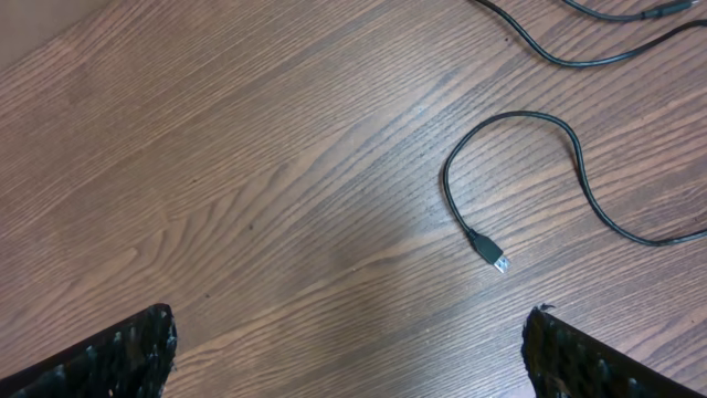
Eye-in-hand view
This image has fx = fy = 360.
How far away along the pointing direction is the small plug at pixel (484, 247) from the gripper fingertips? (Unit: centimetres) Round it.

20 centimetres

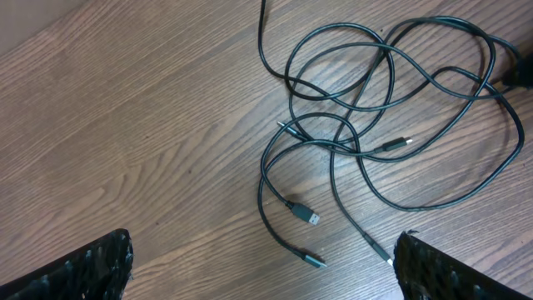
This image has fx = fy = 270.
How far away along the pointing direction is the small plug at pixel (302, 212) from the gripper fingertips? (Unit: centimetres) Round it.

19 centimetres

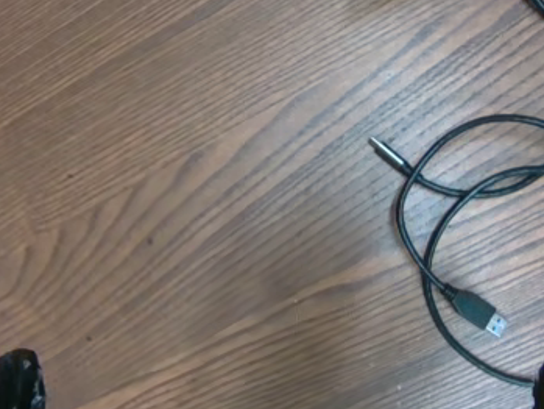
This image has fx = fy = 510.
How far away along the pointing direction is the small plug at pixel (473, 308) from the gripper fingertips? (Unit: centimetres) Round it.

19 centimetres

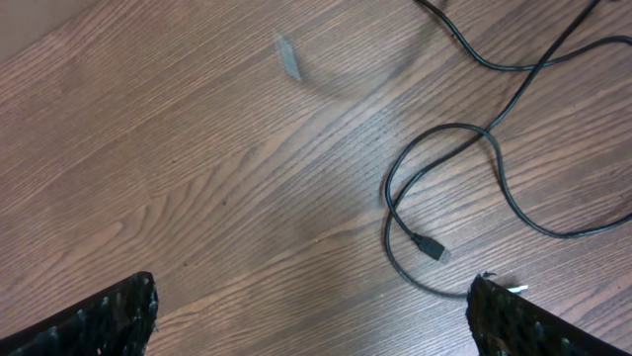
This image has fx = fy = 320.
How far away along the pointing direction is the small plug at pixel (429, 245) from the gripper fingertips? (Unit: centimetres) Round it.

19 centimetres

